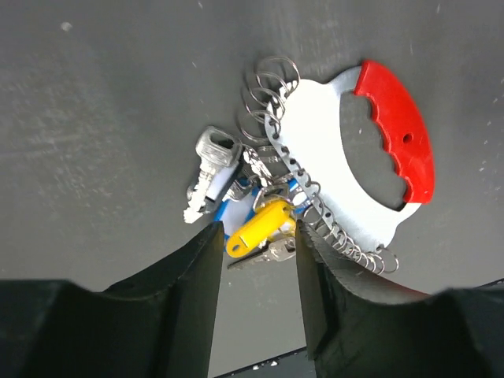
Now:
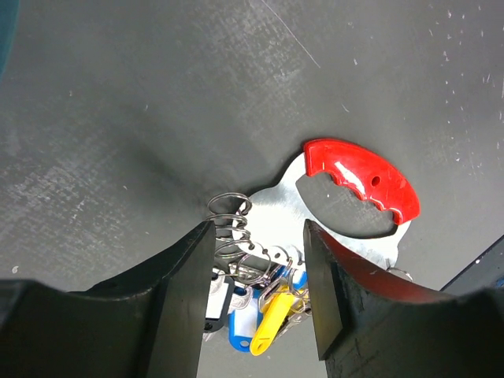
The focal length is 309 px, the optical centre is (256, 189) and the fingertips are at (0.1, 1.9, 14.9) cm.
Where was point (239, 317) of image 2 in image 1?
[230, 209]
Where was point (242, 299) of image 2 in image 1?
[241, 191]
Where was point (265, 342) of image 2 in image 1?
[242, 248]
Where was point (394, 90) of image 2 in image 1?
[457, 60]
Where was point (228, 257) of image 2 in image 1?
[251, 139]
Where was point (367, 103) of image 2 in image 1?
[431, 56]
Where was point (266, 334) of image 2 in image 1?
[246, 239]
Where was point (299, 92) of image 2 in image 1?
[381, 7]
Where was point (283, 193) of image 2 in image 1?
[328, 98]
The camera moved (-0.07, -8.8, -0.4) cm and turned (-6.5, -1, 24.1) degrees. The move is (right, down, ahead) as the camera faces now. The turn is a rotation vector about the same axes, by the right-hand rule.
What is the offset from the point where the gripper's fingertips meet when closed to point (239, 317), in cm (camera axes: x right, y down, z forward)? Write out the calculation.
Same point in image 1: (230, 209)
Lens distortion: small
Without the rotation = (230, 209) rotated by (6.5, 1, -24.1) degrees = (238, 183)
Disparity in y = 183 - 317 = -134 px
Pixels from centre = 183 - 189 = -6 px
Depth = (focal length * move down - pixels from centre * move ahead) / disparity = (309 * (-8.8) - (-6) * (-0.4)) / (-134) = (-2719.2 - 2.4) / (-134) = -2721.6 / (-134) = 20.3 cm
Right of the camera = (x - centre x) * depth / focal length = (239 - 256) * 20.3 / 309 = -1.1 cm
Down from the camera = (y - centre y) * depth / focal length = (317 - 189) * 20.3 / 309 = 8.4 cm
Offset = (right, down, depth) - fingertips = (-1.1, 8.4, 20.3) - (0.1, 1.9, 14.9) = (-1.2, 6.5, 5.4) cm
Is that point where the fingertips would close? no
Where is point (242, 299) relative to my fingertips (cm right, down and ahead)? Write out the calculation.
Same point in image 1: (241, 191)
Lens distortion: small
Without the rotation = (241, 191) rotated by (6.5, 1, -24.1) degrees = (241, 162)
Disparity in y = 162 - 299 = -137 px
Pixels from centre = 162 - 189 = -27 px
Depth = (focal length * move down - pixels from centre * move ahead) / disparity = (309 * (-8.8) - (-27) * (-0.4)) / (-137) = (-2719.2 - 10.8) / (-137) = -2730 / (-137) = 19.9 cm
Right of the camera = (x - centre x) * depth / focal length = (242 - 256) * 19.9 / 309 = -0.9 cm
Down from the camera = (y - centre y) * depth / focal length = (299 - 189) * 19.9 / 309 = 7.1 cm
Offset = (right, down, depth) - fingertips = (-0.9, 7.1, 19.9) - (0.1, 1.9, 14.9) = (-1.0, 5.2, 5.0) cm
Is that point where the fingertips would close? no
